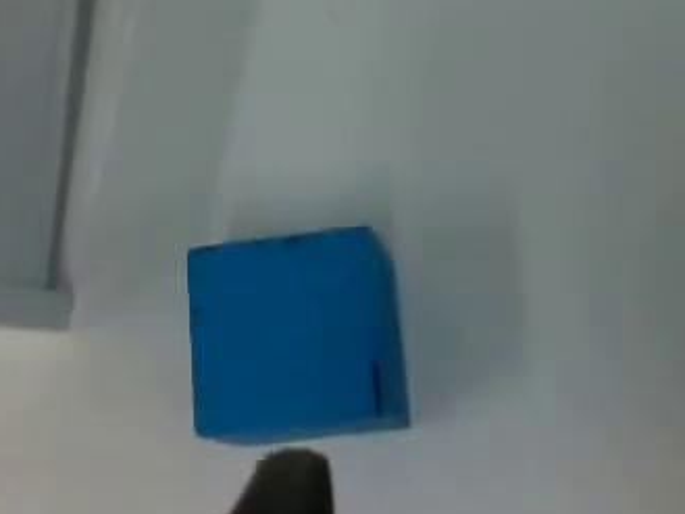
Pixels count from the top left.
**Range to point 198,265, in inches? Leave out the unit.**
12.9

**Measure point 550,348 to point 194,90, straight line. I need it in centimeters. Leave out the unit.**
13.5

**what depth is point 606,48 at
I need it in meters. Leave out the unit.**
0.370

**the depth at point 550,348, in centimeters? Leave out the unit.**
35.2

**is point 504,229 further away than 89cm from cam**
No.

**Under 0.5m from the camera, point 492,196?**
Yes.

